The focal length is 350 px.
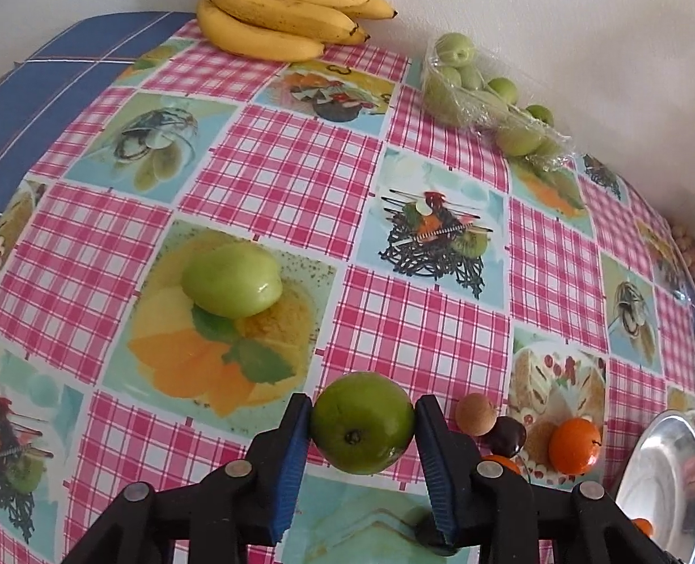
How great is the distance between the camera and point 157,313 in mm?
179

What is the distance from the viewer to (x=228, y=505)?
0.061 metres

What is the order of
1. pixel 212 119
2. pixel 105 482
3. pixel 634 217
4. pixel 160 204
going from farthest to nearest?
pixel 634 217
pixel 212 119
pixel 160 204
pixel 105 482

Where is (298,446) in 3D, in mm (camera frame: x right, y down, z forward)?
(-15, 48, 94)

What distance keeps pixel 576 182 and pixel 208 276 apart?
40.9cm

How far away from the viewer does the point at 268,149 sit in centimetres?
24.8

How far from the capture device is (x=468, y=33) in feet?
1.055

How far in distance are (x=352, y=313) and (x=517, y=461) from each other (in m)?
0.147

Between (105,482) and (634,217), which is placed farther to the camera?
(634,217)

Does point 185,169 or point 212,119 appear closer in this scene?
point 185,169

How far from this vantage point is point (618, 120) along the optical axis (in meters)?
0.337

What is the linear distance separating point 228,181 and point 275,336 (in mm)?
117

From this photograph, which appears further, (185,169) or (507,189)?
(507,189)

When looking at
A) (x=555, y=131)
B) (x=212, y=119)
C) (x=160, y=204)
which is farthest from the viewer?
(x=555, y=131)

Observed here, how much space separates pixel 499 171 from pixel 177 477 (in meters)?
0.344

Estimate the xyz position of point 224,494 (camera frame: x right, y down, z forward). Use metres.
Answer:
(-0.028, 0.047, 0.064)

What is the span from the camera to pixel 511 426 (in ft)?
0.577

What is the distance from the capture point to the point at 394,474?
16.9 cm

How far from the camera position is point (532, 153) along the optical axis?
30.0 cm

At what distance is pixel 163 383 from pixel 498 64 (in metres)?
0.444

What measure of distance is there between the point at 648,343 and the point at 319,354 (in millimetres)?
345

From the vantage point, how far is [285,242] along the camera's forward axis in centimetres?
21.7

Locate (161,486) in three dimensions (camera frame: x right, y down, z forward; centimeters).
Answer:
(-9.8, 10.3, 13.8)
